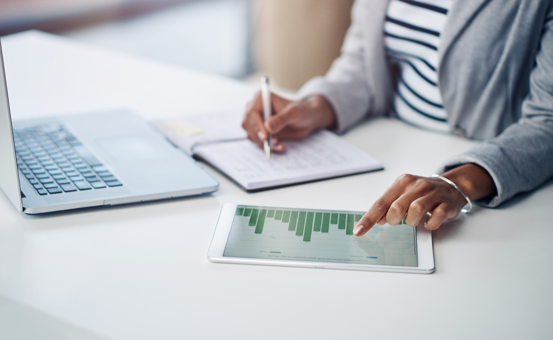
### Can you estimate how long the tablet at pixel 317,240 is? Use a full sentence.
Lengthwise, the tablet at pixel 317,240 comes in at around 22.8 centimeters.

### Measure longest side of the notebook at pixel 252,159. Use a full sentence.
Measured along its longest side, the notebook at pixel 252,159 is about 30.1 centimeters.

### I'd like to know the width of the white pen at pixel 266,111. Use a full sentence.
From the image, the width of the white pen at pixel 266,111 is estimated at 1.0 centimeters.

